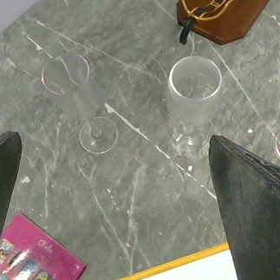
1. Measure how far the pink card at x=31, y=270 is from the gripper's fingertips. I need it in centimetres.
42 cm
